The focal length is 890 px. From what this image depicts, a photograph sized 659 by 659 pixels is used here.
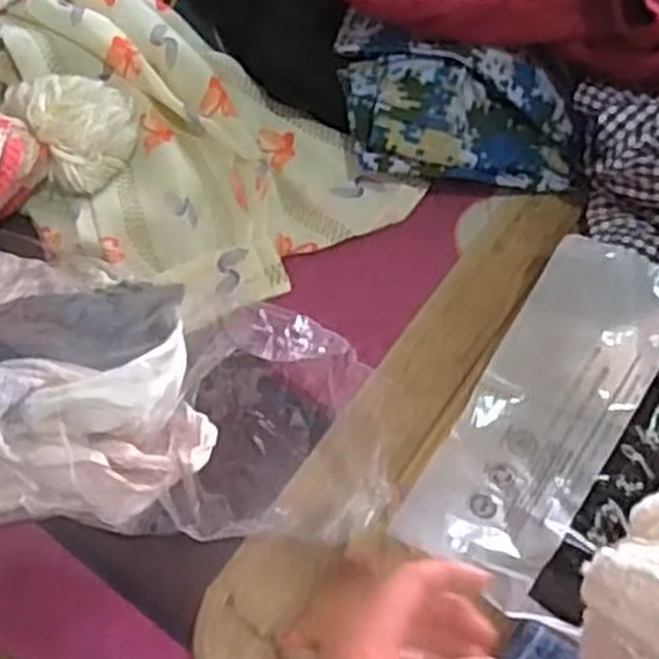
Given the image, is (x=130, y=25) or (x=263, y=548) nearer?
(x=263, y=548)

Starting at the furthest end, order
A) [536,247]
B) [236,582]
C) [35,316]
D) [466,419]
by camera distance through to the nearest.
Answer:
[536,247] → [466,419] → [236,582] → [35,316]

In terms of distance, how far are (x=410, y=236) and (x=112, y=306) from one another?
292 millimetres

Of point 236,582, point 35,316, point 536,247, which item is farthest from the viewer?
point 536,247

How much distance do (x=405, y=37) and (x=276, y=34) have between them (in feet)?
0.376

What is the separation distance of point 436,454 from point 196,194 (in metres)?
0.277

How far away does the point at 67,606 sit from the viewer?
0.589m

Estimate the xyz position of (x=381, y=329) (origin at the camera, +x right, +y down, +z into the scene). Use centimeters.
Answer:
(4.0, -0.1, 71.3)

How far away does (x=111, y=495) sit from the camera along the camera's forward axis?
22.91 inches

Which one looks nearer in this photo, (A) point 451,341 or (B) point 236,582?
(B) point 236,582

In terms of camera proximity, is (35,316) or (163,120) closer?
(35,316)

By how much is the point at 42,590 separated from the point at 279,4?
1.675ft

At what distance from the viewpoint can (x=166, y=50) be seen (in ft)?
2.481

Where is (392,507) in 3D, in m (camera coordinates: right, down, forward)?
(0.043, 0.123, 0.642)

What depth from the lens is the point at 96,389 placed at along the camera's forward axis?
0.534 m

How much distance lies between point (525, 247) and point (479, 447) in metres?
0.182

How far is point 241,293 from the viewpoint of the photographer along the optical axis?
0.710 meters

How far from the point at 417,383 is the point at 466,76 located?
0.248 metres

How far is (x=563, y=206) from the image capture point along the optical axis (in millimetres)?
762

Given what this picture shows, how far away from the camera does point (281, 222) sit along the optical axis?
716mm

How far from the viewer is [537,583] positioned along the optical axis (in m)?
0.620

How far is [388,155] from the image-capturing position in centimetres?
70.0

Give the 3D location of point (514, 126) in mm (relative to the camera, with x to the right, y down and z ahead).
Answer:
(150, -168, 740)
